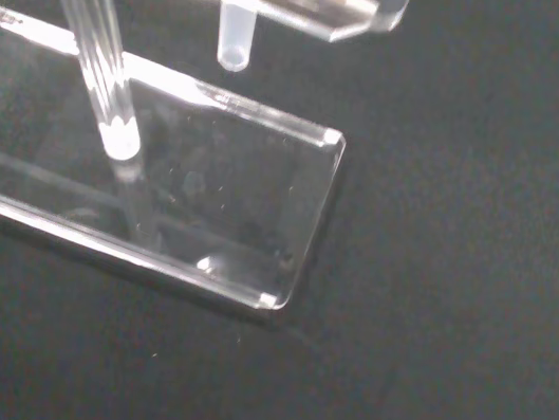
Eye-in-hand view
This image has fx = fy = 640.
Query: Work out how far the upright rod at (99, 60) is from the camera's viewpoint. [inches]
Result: It's about 9.5 inches away.
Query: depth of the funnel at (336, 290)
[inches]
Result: I can't spot any funnel.
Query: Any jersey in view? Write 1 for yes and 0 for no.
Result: 0
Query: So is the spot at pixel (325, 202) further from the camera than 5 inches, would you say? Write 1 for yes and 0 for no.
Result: 1
